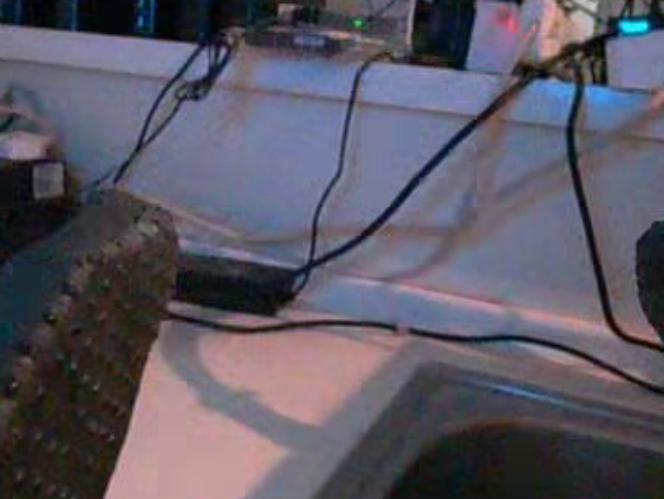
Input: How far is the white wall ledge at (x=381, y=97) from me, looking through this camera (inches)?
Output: 24.2 in
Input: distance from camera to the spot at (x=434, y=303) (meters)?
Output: 0.642 m
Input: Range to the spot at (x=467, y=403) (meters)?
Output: 0.546 m
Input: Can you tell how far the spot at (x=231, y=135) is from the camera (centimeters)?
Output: 68.8 cm
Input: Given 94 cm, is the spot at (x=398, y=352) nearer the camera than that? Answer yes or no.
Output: Yes
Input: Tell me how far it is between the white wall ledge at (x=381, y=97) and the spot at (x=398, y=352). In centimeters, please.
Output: 21.6 cm
